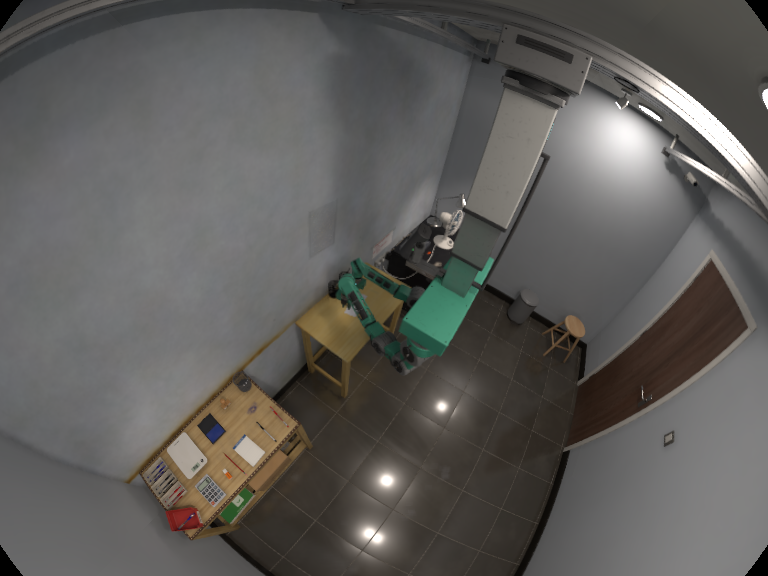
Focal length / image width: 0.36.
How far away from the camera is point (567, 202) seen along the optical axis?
7.006 feet

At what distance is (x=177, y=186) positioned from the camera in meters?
0.65

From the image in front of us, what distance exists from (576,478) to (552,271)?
2078 mm

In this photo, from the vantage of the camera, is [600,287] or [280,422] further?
[600,287]

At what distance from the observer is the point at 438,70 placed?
4.969 ft

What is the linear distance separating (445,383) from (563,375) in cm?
146.8

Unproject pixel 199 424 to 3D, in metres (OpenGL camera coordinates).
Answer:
(-0.995, -0.736, -1.145)

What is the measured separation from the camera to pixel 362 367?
238.2 cm

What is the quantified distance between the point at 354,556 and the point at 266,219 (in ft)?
7.23

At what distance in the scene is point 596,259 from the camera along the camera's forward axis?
223.2cm

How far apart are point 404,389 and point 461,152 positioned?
2.31m

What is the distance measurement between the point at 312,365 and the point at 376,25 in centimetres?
228.4

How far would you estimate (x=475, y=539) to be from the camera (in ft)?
4.71

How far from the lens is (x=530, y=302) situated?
8.913 ft

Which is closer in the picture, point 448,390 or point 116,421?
point 116,421

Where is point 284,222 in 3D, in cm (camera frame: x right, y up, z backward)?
(-45.3, 29.8, -119.0)

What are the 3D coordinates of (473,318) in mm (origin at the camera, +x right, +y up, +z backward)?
(985, -336, -2948)

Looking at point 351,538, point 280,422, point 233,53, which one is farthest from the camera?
point 351,538

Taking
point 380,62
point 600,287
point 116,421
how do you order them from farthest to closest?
point 600,287, point 380,62, point 116,421

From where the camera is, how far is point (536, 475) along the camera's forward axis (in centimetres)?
181.3

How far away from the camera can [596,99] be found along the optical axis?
1435mm

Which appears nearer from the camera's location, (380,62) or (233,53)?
(233,53)

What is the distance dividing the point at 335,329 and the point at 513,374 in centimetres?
190.4
